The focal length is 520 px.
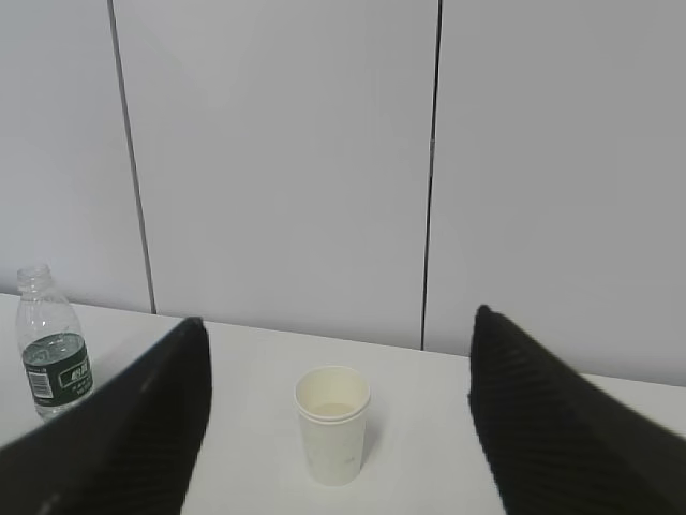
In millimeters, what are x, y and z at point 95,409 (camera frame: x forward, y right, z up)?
(80, -38, -26)

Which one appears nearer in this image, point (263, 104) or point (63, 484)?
point (63, 484)

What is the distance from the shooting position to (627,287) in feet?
2.05

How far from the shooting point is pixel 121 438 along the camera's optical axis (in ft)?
0.24

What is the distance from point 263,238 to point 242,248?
0.120 ft

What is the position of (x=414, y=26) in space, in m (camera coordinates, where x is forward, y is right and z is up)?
(0.581, 0.075, 0.232)

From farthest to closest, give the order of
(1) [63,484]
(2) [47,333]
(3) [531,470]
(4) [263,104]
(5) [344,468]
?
(4) [263,104]
(2) [47,333]
(5) [344,468]
(3) [531,470]
(1) [63,484]

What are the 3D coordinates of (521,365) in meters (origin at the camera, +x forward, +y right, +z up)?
(0.096, 0.032, -0.023)

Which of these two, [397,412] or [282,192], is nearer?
[397,412]

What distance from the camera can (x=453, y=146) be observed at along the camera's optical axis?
61.6 centimetres

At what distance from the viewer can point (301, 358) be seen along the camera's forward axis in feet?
2.27

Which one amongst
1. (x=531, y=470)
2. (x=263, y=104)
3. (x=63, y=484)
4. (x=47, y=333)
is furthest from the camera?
(x=263, y=104)

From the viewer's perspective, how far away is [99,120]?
2.383 ft

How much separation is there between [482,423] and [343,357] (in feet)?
1.94

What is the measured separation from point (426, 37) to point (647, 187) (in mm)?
294

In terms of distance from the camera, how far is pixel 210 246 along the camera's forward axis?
75.1 centimetres

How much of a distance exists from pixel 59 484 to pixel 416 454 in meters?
0.52

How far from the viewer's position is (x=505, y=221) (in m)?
0.63

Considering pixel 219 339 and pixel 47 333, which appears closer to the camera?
pixel 47 333

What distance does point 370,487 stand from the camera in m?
0.50

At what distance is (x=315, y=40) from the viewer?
61.3cm

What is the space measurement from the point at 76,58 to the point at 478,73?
0.52m

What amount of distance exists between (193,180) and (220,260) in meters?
0.12
